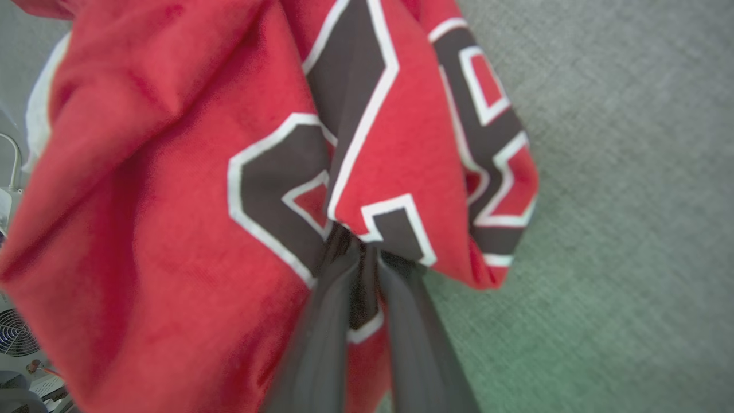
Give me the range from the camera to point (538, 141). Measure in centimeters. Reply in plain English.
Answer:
Point (538, 141) is at a depth of 6.9 centimeters.
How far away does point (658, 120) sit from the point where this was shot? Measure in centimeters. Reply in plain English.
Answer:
Point (658, 120) sits 6.2 centimeters from the camera.
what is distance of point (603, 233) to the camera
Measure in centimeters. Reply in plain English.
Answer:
In camera coordinates, point (603, 233) has a depth of 6.7 centimeters.
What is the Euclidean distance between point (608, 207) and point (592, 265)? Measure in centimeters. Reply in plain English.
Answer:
Point (608, 207) and point (592, 265) are 1.5 centimeters apart.
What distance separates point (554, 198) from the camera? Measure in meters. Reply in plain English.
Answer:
Point (554, 198) lies at roughly 0.069 meters from the camera.
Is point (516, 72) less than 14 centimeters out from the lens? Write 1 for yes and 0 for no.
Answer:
1
